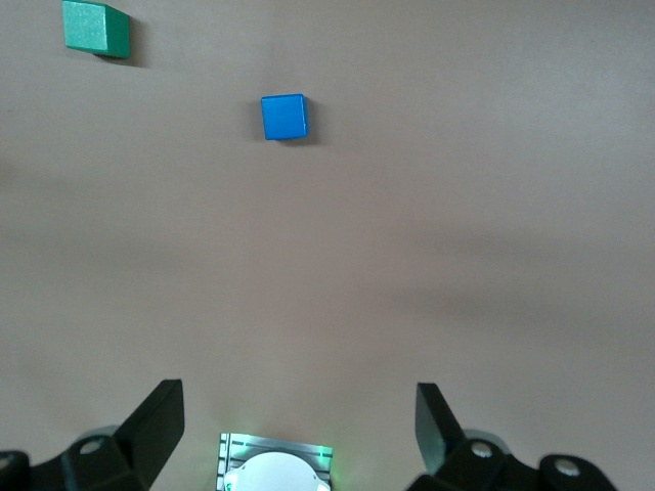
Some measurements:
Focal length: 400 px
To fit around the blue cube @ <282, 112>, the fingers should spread 5 centimetres.
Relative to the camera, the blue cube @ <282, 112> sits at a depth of 47 centimetres.
